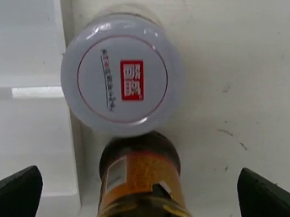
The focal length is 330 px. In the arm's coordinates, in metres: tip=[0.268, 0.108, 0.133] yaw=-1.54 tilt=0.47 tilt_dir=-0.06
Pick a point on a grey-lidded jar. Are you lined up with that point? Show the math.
Grey-lidded jar: pixel (123, 78)
Going straight down, the gripper lands at: (138, 96)
Offset right in the image ≈ -0.007 m
Offset up in the image ≈ 0.036 m
Image right, in the arm's axes = (cos(yaw), sin(yaw)) = (cos(-1.54), sin(-1.54)) = (0.031, -1.000)
Image up, in the arm's axes = (-sin(yaw), cos(yaw)) = (1.000, 0.031)
Move = offset right * image right + offset up * image up = -0.007 * (0.031, -1.000) + 0.036 * (1.000, 0.031) = (0.036, 0.008) m
New position = tip + move = (0.268, 0.108) + (0.036, 0.008) = (0.304, 0.116) m
Length of the move = sqrt(0.036^2 + 0.008^2) = 0.037 m
Lined up (within 0.02 m)? 0.037 >= 0.02, so no
